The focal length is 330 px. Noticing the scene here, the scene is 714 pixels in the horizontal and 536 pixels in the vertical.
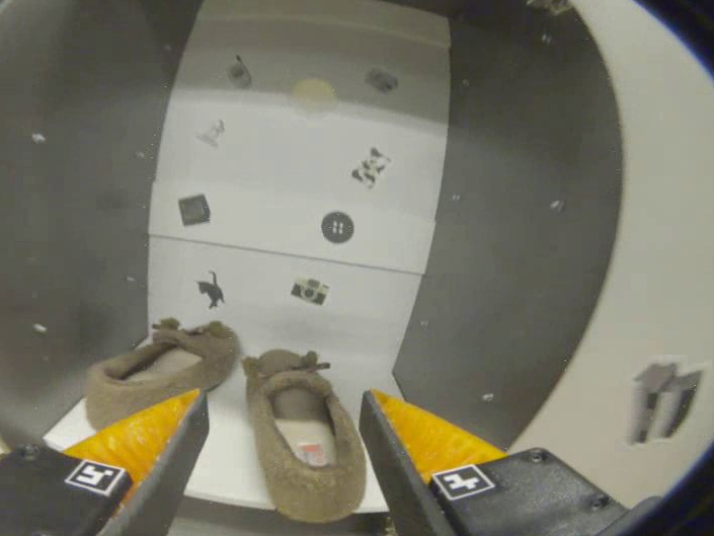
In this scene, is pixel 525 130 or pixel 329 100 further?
pixel 329 100

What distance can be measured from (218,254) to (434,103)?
341 millimetres

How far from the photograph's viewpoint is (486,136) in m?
0.27

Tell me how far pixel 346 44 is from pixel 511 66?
217mm

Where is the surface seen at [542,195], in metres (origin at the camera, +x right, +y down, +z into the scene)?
(0.135, -0.057, 0.198)

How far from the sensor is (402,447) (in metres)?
0.10

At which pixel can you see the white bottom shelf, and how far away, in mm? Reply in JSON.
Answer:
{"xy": [224, 468], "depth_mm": 190}

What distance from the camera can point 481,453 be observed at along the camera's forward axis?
0.09 metres

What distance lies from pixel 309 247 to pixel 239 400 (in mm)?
206

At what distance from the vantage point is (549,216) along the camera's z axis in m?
0.19

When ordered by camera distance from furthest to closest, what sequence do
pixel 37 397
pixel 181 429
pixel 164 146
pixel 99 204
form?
pixel 164 146
pixel 99 204
pixel 37 397
pixel 181 429

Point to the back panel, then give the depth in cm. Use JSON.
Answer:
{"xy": [295, 195], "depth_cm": 35.1}

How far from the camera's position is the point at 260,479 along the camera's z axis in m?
0.19

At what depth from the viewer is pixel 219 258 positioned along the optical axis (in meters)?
0.35

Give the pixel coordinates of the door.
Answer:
(680, 306)

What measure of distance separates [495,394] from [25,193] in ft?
1.21

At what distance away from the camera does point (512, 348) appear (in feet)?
0.68

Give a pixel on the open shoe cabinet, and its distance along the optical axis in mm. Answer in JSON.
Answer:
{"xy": [31, 205], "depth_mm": 133}

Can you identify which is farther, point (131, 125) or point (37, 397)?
point (131, 125)

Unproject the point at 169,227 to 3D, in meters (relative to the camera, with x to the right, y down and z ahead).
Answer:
(-0.216, -0.056, 0.334)

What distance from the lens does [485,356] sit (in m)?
0.24
